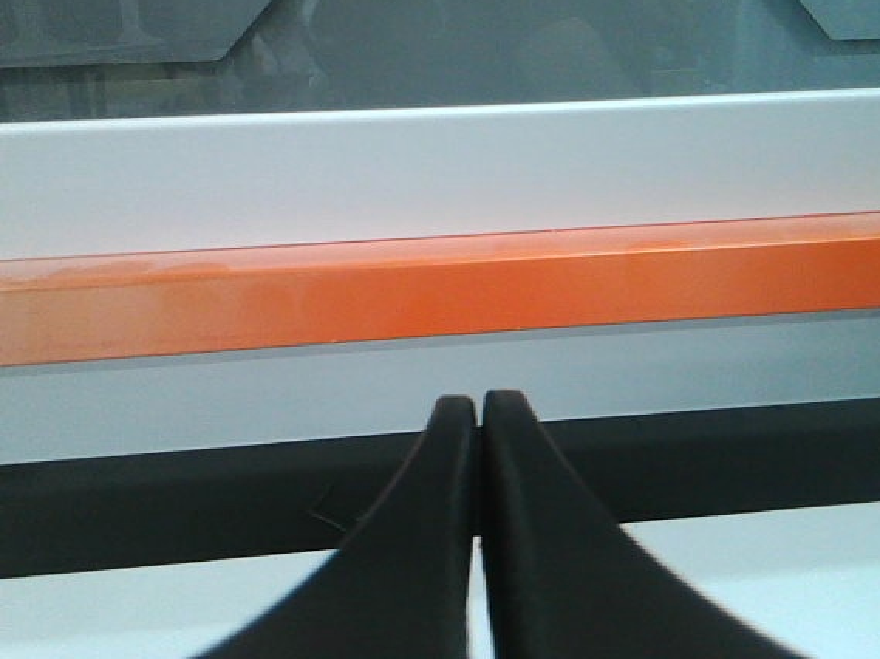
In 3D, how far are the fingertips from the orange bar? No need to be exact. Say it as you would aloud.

ten centimetres

